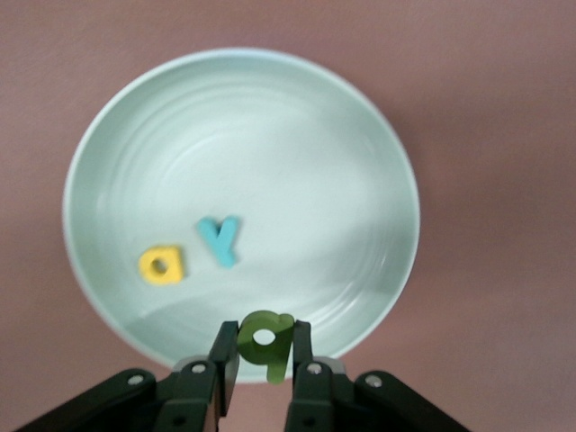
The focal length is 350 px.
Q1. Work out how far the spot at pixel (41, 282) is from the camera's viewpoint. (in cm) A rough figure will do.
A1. 23 cm.

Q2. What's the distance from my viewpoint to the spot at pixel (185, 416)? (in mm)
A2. 89 mm.

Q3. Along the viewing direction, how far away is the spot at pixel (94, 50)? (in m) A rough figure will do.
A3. 0.19 m.

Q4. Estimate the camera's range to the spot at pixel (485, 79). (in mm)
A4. 198 mm.

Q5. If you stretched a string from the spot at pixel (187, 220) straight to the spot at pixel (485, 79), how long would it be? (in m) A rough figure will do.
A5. 0.19 m.

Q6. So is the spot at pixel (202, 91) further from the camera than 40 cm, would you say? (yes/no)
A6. No.

